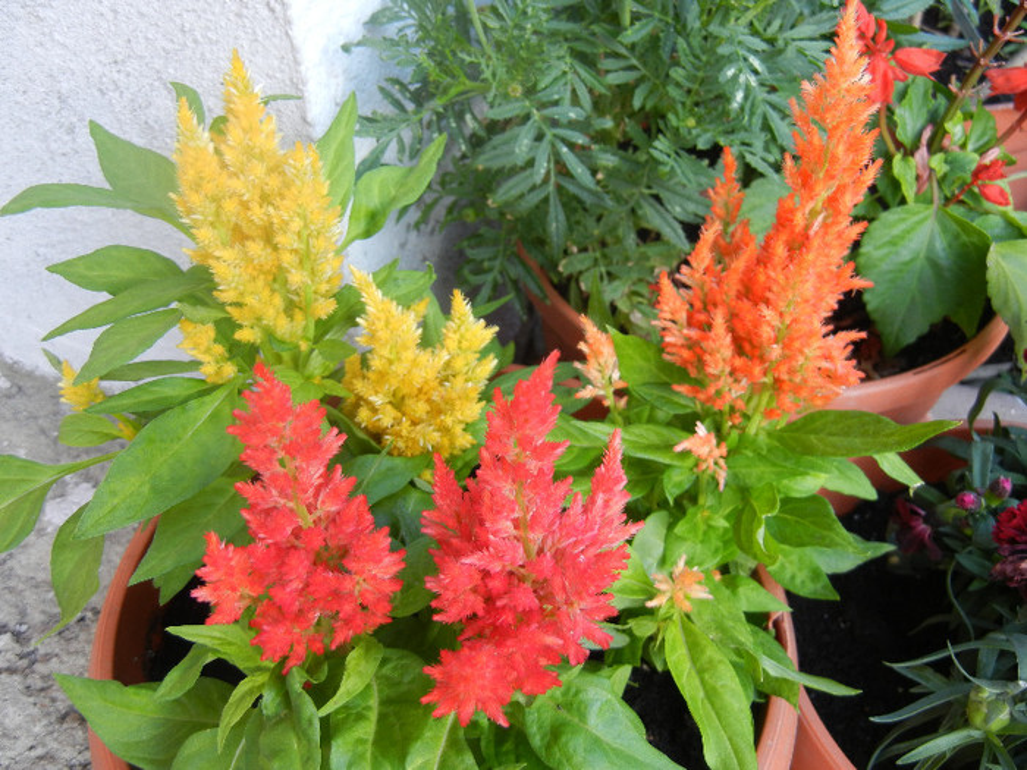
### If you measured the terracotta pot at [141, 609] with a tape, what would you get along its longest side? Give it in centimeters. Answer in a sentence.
The object referred to as the terracotta pot at [141, 609] is roughly 29.7 centimeters long.

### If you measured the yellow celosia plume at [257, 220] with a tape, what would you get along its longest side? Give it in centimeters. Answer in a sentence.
The object referred to as the yellow celosia plume at [257, 220] is roughly 10.7 centimeters long.

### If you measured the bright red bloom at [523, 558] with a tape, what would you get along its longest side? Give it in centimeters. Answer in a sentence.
The object referred to as the bright red bloom at [523, 558] is roughly 11.5 centimeters long.

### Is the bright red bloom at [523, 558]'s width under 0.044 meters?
No

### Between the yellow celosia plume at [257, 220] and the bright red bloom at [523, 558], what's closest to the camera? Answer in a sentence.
Out of the yellow celosia plume at [257, 220] and the bright red bloom at [523, 558], closest to the camera is the bright red bloom.

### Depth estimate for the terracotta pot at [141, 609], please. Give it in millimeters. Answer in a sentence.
Looking through the camera, the terracotta pot at [141, 609] is about 564 millimeters away.

